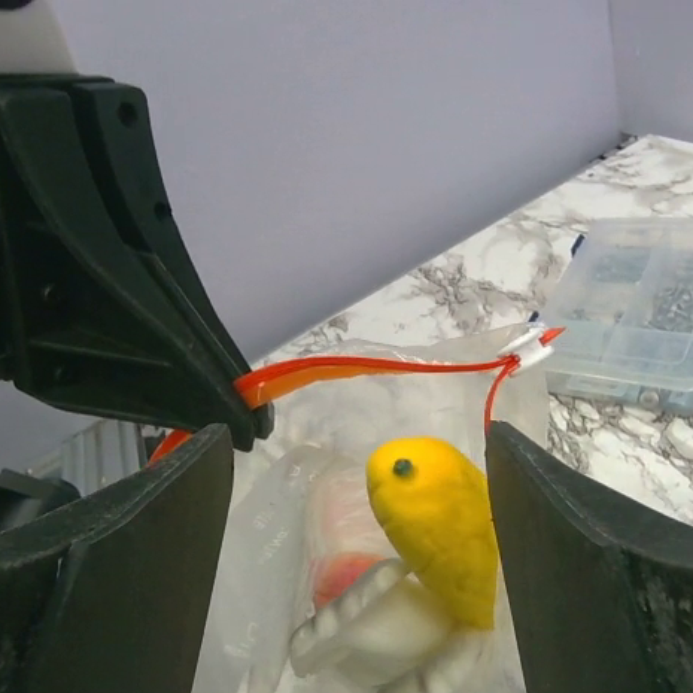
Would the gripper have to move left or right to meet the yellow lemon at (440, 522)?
right
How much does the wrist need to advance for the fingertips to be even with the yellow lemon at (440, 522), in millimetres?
11 mm
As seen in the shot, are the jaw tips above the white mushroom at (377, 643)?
yes
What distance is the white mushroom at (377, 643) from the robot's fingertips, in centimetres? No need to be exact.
14 cm
